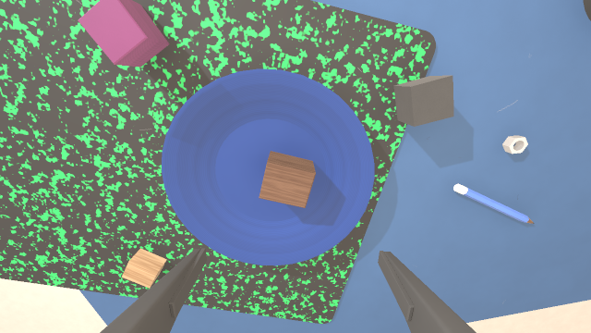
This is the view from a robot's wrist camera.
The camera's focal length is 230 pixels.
Looking at this photo, what's the depth of the block located at <287, 179> in centimeters?
20.2
Along the viewing direction, how far away is the nut located at <517, 146> in centimeters?
23.5
In this picture, how far from the camera is the cube located at <425, 100> in centimeters?
18.7
